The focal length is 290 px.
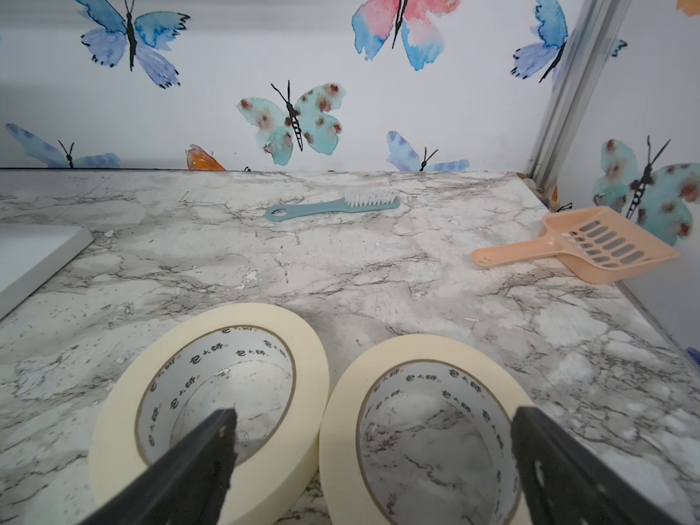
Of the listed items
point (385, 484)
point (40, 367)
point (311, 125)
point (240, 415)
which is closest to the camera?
point (385, 484)

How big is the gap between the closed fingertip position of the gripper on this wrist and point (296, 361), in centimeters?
8.9

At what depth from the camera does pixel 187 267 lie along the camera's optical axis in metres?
0.29

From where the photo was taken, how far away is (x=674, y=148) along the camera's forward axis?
0.909ft

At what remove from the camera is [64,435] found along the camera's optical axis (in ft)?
0.61

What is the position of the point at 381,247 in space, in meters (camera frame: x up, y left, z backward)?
(0.015, -0.034, -0.310)

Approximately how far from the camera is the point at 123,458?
0.14 m

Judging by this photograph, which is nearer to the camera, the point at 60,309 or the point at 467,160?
the point at 60,309

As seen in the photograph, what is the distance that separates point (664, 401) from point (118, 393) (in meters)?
0.34

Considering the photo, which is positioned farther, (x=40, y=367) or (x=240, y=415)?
(x=40, y=367)

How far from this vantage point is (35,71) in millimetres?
429

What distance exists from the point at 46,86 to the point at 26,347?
407mm

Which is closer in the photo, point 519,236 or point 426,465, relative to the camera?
point 426,465

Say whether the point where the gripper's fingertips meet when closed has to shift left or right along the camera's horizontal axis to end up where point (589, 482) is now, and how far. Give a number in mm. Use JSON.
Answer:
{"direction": "right", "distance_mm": 48}

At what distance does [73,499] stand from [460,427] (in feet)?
0.71

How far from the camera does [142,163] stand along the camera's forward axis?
48.8 cm

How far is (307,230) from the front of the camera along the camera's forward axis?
332mm

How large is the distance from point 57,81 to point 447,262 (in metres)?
0.58

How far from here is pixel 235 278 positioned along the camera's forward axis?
0.28 m

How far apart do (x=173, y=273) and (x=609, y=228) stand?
17.94 inches

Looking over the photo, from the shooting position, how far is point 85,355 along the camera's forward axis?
0.22 m

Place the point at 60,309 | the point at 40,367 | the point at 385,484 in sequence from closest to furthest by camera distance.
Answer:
1. the point at 385,484
2. the point at 40,367
3. the point at 60,309

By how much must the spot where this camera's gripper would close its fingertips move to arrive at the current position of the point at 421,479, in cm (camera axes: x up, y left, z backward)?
(-6.2, -3.4, -6.6)

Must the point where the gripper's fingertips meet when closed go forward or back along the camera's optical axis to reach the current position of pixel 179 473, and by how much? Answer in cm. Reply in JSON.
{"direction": "back", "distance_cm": 2.1}

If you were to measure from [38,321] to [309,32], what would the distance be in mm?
393

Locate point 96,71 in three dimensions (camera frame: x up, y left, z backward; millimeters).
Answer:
(246, 348, -424)

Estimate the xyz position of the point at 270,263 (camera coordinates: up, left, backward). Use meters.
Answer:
(-0.001, 0.077, -0.294)
